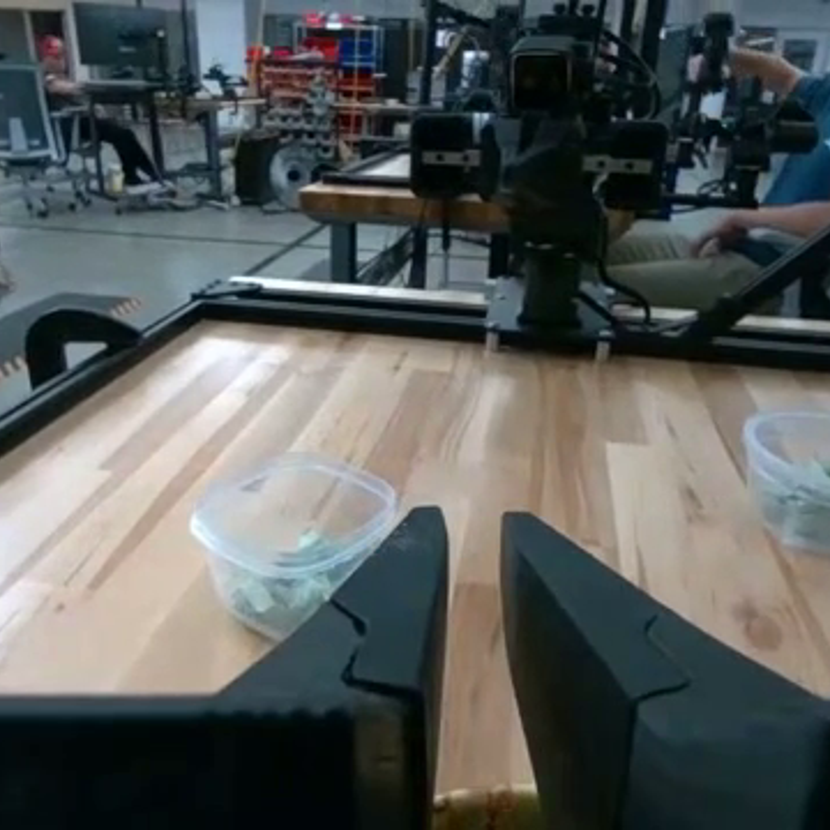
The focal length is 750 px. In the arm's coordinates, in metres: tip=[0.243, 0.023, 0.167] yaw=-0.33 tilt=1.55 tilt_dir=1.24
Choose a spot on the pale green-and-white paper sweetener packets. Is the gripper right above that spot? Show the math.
Pale green-and-white paper sweetener packets: at (289, 589)
Where the gripper would land: below the image
Offset right in the image ≈ -0.066 m
Offset up in the image ≈ 0.209 m
Image right, in the arm's axes = (cos(yaw), sin(yaw)) = (cos(-0.33), sin(-0.33)) = (0.946, -0.324)
Image up, in the arm's axes = (-sin(yaw), cos(yaw)) = (0.324, 0.946)
Move = offset right * image right + offset up * image up = -0.066 * (0.946, -0.324) + 0.209 * (0.324, 0.946) = (0.005, 0.219) m
Goal = tip + move = (0.243, 0.023) + (0.005, 0.219) = (0.248, 0.242) m
Length of the move = sqrt(0.005^2 + 0.219^2) = 0.219 m
Lined up (within 0.02 m)? 0.219 >= 0.02, so no
